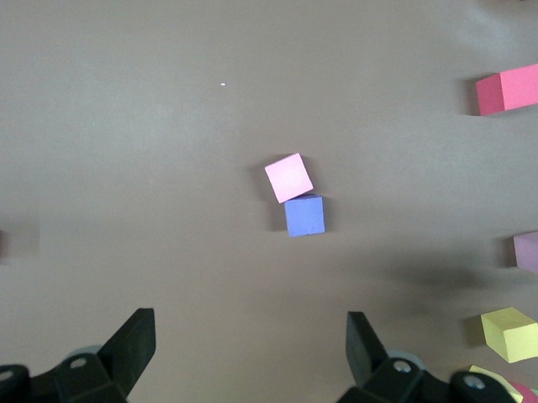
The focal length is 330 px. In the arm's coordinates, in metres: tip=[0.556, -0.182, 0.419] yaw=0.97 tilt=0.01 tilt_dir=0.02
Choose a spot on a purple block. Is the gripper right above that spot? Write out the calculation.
Purple block: pixel (303, 209)
Going straight down, the gripper lands at: (264, 216)
Error right in the image ≈ 0.066 m
Error up in the image ≈ 0.017 m
Image right, in the arm's axes = (cos(yaw), sin(yaw)) = (cos(0.97), sin(0.97)) = (0.565, 0.825)
Image up, in the arm's axes = (-sin(yaw), cos(yaw)) = (-0.825, 0.565)
Move = error right × image right + error up × image up = 0.066 × (0.565, 0.825) + 0.017 × (-0.825, 0.565) = (0.023, 0.064) m
Target = tip + move = (0.556, -0.182) + (0.023, 0.064) = (0.579, -0.118) m
Length of the move = √(0.023² + 0.064²) = 0.068 m
Lined up (within 0.02 m)? 0.068 ≥ 0.02, so no
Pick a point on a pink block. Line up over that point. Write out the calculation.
Pink block: pixel (288, 176)
Going straight down, the gripper lands at: (264, 216)
Error right in the image ≈ 0.042 m
Error up in the image ≈ 0.071 m
Image right, in the arm's axes = (cos(yaw), sin(yaw)) = (cos(0.97), sin(0.97)) = (0.565, 0.825)
Image up, in the arm's axes = (-sin(yaw), cos(yaw)) = (-0.825, 0.565)
Move = error right × image right + error up × image up = 0.042 × (0.565, 0.825) + 0.071 × (-0.825, 0.565) = (-0.035, 0.075) m
Target = tip + move = (0.556, -0.182) + (-0.035, 0.075) = (0.521, -0.107) m
Length of the move = √((-0.035)² + 0.075²) = 0.083 m
Lined up before the move (within 0.02 m)? 0.083 ≥ 0.02, so no
